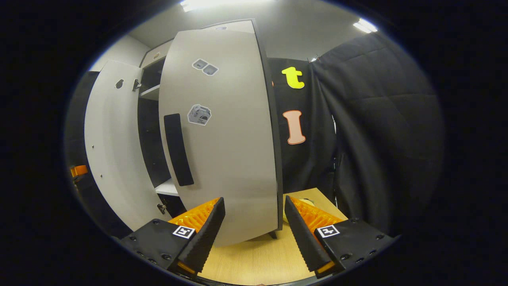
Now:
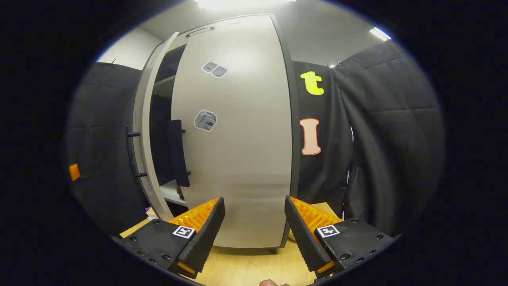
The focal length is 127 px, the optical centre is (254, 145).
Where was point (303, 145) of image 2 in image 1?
[287, 136]
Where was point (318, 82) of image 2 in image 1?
[298, 77]
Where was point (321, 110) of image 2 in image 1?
[303, 101]
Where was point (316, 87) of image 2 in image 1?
[297, 81]
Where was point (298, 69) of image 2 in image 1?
[278, 66]
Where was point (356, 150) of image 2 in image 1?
[339, 137]
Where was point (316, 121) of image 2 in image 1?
[298, 113]
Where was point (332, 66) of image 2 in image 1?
[312, 60]
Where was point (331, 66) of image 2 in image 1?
[312, 60]
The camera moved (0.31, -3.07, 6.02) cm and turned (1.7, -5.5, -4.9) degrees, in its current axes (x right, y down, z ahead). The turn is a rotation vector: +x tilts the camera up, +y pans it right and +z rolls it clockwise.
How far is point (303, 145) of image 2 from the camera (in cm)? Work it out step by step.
Same point in image 1: (287, 136)
Lens distortion: small
With the camera's turn undone = (287, 136) rotated by (-1.7, 5.5, 4.9) degrees = (301, 143)
Parallax in x = 301 - 303 = -2 px, too small to triangulate
Estimated depth ≈ 90.2 cm
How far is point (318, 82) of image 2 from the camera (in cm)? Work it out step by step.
Same point in image 1: (298, 77)
Lens distortion: too large to triangulate
Estimated depth ≈ 91.5 cm
